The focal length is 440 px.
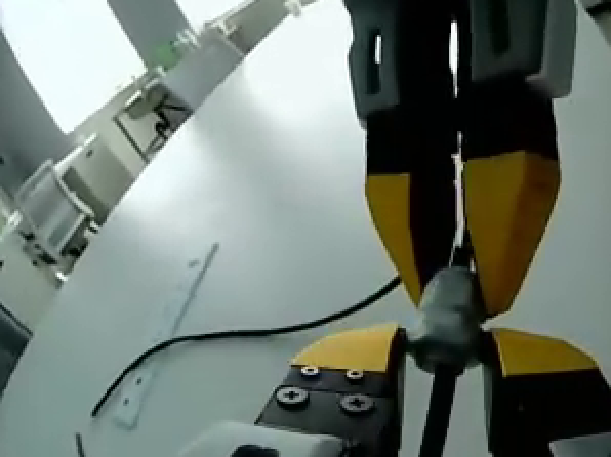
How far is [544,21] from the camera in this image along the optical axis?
97 mm

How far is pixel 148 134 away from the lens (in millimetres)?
3492

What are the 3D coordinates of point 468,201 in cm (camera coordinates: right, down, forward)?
(4.6, -0.7, 11.8)

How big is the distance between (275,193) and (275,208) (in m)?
0.038

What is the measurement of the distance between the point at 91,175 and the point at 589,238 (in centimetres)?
370.2

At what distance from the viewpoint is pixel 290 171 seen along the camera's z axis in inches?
25.98

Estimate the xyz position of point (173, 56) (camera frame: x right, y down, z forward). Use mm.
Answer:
(-1102, -1246, 3124)

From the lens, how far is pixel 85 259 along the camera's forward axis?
39.13 inches

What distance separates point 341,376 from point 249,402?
12.64 inches

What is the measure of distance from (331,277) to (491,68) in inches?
13.35

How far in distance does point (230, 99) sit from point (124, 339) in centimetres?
85.9

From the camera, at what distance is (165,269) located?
0.677 meters

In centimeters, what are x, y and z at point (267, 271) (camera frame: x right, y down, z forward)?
(-4.5, 5.0, 50.6)

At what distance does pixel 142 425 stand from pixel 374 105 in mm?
458

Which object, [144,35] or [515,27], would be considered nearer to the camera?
[515,27]

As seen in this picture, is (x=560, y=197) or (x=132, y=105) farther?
(x=132, y=105)

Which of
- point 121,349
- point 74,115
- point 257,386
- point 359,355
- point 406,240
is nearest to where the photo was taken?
point 359,355

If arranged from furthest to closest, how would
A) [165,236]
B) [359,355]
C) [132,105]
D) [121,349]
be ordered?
[132,105] → [165,236] → [121,349] → [359,355]

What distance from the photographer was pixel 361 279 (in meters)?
0.406

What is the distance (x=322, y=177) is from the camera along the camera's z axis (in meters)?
0.589

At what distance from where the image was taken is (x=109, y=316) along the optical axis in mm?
684

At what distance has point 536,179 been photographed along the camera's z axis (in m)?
0.105

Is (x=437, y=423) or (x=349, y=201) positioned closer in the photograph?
(x=437, y=423)
